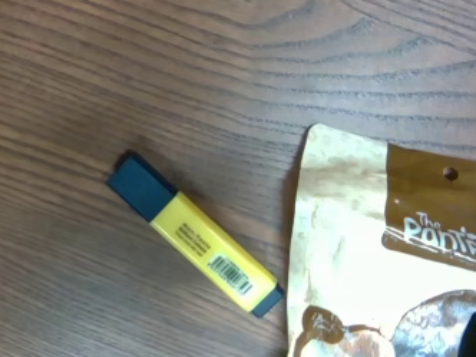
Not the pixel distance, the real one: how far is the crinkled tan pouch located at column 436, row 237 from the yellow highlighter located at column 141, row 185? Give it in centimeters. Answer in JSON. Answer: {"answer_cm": 15.0}
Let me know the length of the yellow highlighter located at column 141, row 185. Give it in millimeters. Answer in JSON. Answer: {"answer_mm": 115}
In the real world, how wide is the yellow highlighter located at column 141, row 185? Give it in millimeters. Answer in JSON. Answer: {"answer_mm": 24}
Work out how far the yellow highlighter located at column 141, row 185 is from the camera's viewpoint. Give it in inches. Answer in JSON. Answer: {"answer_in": 9.9}
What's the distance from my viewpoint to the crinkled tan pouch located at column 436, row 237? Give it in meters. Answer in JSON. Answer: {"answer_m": 0.225}
